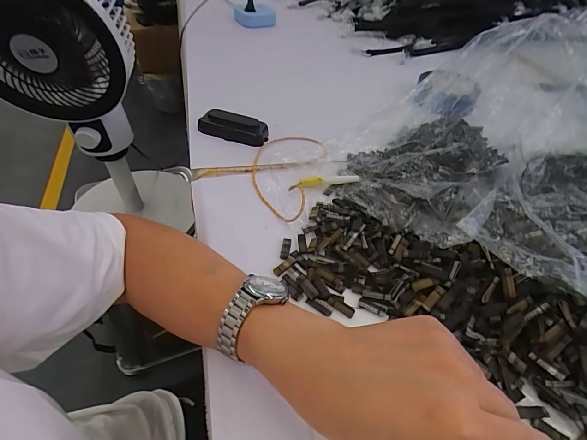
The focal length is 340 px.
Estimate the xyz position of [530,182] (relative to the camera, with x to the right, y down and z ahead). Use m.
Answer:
(0.273, -0.043, 0.396)

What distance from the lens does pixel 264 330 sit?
25.7cm

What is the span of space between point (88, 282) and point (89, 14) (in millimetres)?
345

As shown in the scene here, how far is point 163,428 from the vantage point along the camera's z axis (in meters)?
0.442

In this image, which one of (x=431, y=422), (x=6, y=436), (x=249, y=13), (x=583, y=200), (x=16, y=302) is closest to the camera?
(x=431, y=422)

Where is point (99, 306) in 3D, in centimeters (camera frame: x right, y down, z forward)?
(-17.7, 7.9, 31.4)

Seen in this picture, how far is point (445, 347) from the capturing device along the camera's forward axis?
196 millimetres

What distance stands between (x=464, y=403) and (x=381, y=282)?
0.644 ft

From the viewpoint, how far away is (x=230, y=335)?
10.56 inches

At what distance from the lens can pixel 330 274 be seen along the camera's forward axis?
14.75 inches

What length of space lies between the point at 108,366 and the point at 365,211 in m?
0.951

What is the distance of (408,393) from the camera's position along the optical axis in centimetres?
18.5

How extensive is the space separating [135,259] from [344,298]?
0.211 m

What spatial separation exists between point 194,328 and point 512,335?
29.0 centimetres

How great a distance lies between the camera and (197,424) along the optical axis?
470mm

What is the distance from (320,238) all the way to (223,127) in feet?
0.837

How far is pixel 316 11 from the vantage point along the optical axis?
3.205 ft

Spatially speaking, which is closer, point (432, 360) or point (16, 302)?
point (432, 360)

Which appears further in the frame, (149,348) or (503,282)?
(149,348)

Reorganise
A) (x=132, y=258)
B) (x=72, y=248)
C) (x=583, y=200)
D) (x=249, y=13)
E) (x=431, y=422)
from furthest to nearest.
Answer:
(x=249, y=13)
(x=583, y=200)
(x=132, y=258)
(x=72, y=248)
(x=431, y=422)

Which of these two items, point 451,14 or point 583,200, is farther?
point 451,14

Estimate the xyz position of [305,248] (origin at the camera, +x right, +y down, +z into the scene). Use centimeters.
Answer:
(1.4, 3.3, 39.5)

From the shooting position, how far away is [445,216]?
1.359ft
